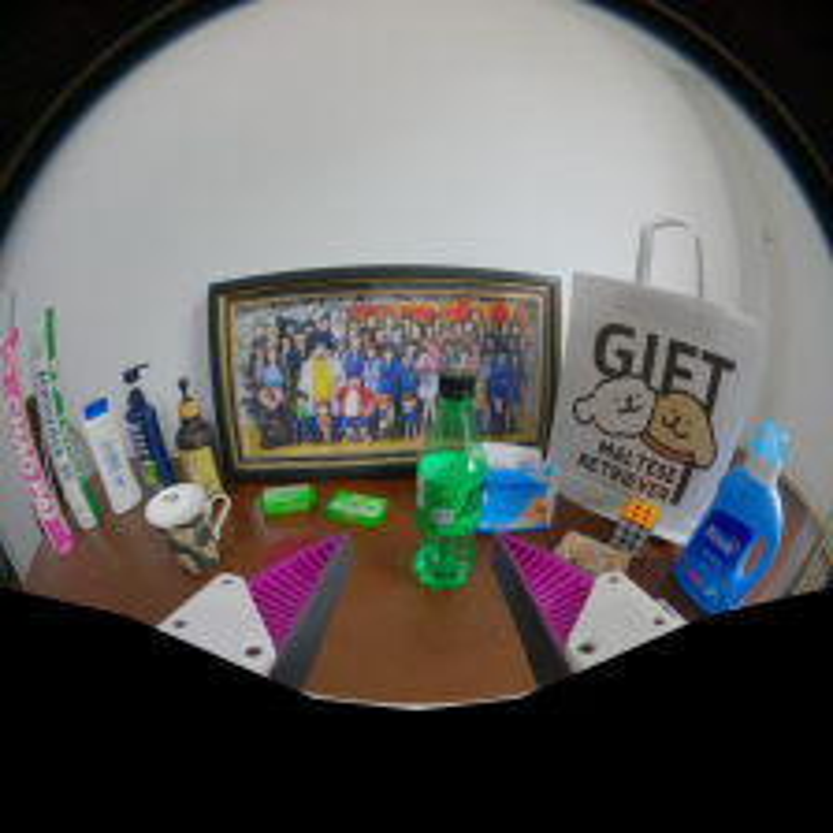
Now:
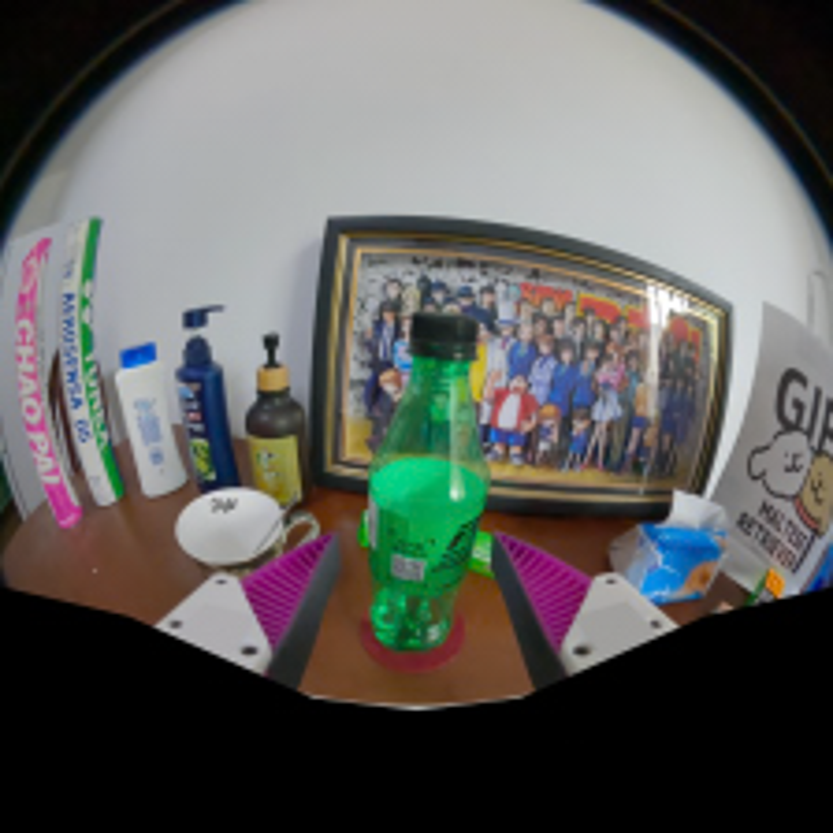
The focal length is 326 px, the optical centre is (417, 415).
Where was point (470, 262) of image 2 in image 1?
[311, 298]
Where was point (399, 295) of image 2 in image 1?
[264, 333]
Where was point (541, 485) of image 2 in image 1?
[390, 454]
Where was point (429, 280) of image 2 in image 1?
[283, 318]
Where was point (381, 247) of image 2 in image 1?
[248, 299]
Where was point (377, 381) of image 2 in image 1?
[257, 397]
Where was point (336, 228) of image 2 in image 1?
[215, 291]
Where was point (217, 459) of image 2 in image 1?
[161, 473]
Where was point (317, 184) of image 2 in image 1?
[201, 250]
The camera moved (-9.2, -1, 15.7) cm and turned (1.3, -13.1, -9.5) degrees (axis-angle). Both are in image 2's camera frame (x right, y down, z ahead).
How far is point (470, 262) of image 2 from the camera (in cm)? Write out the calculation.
Match in image 1: (311, 298)
Lens distortion: too large to triangulate
Depth ≈ 36.3 cm
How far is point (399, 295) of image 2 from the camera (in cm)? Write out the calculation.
Match in image 1: (264, 333)
Lens distortion: too large to triangulate
Depth ≈ 37.9 cm
